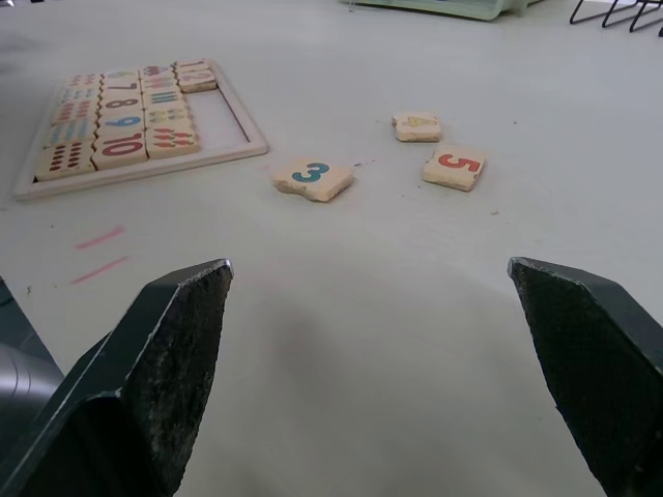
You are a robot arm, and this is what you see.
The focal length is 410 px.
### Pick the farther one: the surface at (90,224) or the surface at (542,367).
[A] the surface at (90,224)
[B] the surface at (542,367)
[A]

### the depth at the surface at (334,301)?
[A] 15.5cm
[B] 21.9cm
[A]

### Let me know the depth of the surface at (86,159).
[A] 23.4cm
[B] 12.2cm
[A]

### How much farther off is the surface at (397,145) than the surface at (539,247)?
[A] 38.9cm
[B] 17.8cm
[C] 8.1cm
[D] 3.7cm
[C]

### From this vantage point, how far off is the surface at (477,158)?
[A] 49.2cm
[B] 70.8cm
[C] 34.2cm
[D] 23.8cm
[D]

